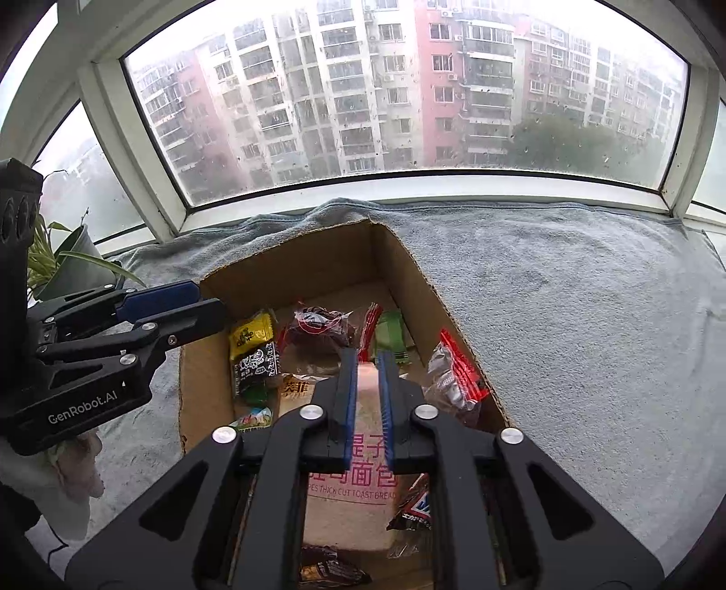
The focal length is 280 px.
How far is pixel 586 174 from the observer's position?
0.286m

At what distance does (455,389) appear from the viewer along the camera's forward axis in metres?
0.110

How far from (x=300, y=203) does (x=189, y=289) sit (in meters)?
0.213

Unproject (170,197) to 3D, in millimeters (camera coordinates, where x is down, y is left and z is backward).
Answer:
(-131, 282, -322)

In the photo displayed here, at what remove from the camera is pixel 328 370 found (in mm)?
197

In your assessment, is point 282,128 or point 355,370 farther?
point 282,128

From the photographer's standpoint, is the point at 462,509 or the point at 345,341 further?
the point at 345,341

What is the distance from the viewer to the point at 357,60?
0.719ft

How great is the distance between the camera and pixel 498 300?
0.722 ft

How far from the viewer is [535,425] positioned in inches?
5.94

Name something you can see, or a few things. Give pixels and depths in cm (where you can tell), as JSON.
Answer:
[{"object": "yellow candy packet", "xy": [252, 334], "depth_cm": 21.1}, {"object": "toast bread bag", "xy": [354, 499], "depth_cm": 10.9}, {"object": "pink packet", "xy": [368, 379]}, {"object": "red-and-clear packet", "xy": [454, 377]}, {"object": "potted plant", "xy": [68, 263]}, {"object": "open cardboard box", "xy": [291, 254], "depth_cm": 21.4}]

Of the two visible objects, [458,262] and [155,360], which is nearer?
[155,360]

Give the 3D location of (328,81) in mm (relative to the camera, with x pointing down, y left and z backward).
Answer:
(-220, 38, -239)

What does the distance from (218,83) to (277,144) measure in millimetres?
113

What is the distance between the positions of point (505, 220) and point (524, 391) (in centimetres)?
19.6

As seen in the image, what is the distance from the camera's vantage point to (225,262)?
0.302 metres

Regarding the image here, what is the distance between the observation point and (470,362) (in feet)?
0.378

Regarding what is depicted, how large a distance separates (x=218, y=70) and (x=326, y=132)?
0.157 m
